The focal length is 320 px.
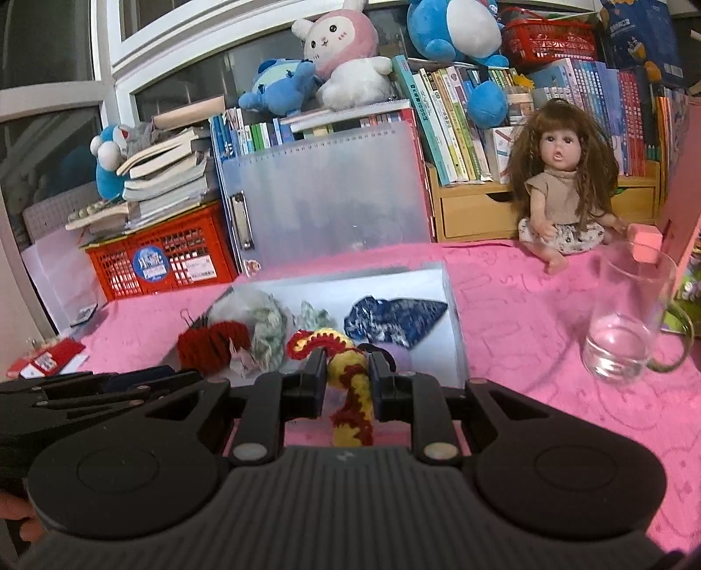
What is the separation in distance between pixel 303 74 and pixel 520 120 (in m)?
0.380

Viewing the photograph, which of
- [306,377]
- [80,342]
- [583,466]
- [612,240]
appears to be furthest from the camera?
[80,342]

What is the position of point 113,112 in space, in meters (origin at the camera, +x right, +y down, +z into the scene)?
(-0.658, -0.469, 0.659)

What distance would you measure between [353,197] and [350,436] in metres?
0.448

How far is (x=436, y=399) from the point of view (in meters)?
0.079

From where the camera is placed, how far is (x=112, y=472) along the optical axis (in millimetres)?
41

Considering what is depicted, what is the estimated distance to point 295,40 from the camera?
612mm

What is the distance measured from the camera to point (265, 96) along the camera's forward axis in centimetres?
51.9

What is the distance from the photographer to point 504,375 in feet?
0.817

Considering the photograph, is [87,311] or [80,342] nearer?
[80,342]

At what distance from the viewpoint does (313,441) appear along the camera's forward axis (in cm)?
22.7

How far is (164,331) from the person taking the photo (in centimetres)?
44.6

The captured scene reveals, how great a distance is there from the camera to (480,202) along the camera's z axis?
0.506 m

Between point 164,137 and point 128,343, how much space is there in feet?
1.260

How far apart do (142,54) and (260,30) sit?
0.341 m

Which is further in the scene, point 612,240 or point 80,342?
point 80,342

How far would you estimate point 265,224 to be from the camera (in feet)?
1.757

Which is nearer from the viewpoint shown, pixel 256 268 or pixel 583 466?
pixel 583 466

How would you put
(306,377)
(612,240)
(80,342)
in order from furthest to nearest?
(80,342) → (612,240) → (306,377)

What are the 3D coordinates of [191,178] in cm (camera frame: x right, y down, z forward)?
(-26.7, -17.4, 50.2)

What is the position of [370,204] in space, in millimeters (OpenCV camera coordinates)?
(40, -121, 520)

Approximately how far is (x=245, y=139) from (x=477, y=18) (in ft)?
1.589

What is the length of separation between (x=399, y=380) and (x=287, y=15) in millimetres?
792
